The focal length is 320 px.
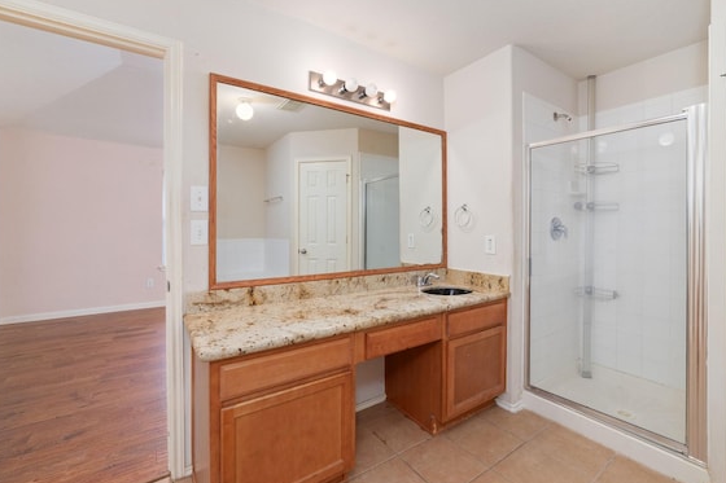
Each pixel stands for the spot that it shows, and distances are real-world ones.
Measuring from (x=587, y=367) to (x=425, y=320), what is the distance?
176cm

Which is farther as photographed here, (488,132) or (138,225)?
(138,225)

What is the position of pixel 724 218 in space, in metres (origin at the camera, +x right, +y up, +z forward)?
(1.56, 0.10, 1.35)

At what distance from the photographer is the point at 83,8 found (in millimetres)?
1347

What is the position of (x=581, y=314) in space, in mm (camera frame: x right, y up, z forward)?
(1836, -603, 2678)

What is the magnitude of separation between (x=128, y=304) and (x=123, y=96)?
2947 mm

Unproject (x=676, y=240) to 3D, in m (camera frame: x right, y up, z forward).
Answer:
(2.14, 0.01, 2.15)

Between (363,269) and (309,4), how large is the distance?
64.0 inches

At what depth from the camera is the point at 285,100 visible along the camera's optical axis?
187 centimetres

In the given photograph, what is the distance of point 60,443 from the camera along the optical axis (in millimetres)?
1882

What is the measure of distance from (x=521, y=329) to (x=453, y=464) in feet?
3.35

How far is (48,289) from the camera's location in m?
4.22

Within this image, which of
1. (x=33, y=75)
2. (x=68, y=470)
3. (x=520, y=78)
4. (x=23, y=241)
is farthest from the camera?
(x=23, y=241)

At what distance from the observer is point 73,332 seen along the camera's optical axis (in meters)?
3.76

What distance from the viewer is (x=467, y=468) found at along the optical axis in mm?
1684

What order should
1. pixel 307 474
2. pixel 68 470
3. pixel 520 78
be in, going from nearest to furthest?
pixel 307 474, pixel 68 470, pixel 520 78

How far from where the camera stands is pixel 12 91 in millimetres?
3111

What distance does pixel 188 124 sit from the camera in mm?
1580

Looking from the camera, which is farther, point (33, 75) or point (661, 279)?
point (33, 75)

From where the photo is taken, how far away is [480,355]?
206 centimetres

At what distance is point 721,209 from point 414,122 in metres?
1.76

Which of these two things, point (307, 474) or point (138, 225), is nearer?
point (307, 474)

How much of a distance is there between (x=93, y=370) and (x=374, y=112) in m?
3.15
